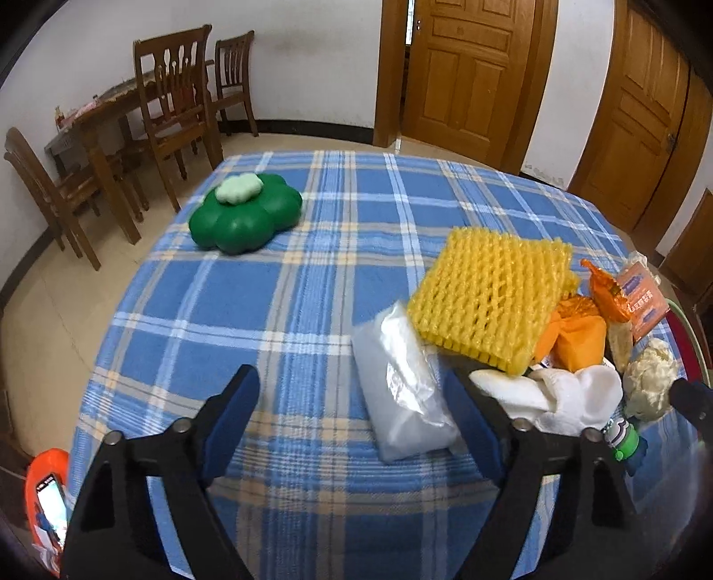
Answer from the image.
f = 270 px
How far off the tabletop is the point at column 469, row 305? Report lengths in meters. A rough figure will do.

approx. 0.04 m

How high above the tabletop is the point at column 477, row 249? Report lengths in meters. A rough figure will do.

approx. 0.04 m

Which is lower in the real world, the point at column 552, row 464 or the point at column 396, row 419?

the point at column 396, row 419

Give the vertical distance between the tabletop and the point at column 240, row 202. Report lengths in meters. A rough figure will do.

approx. 0.03 m

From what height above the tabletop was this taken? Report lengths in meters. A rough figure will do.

approx. 0.14 m

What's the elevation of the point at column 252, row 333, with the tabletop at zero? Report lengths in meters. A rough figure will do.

approx. 0.00 m

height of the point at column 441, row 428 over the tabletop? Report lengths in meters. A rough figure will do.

approx. 0.02 m

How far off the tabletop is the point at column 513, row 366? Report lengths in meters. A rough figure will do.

approx. 0.04 m

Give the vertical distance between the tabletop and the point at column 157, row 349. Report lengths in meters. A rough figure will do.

approx. 0.00 m

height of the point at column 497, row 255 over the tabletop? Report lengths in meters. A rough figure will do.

approx. 0.05 m

